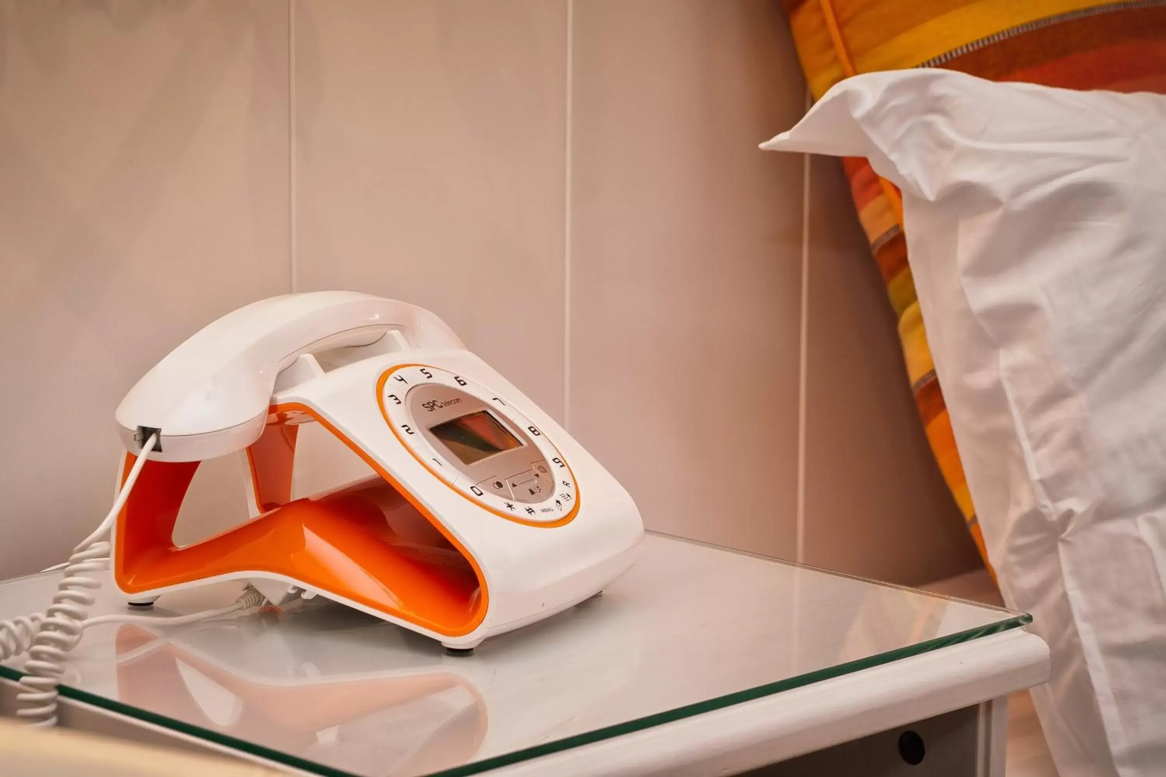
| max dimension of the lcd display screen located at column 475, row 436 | 4.8 cm. |
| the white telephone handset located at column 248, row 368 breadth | 5.6 cm. |
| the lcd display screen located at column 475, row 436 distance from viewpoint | 83.7 cm. |
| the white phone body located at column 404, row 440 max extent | 24.5 cm. |
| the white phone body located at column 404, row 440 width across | 14.3 cm. |
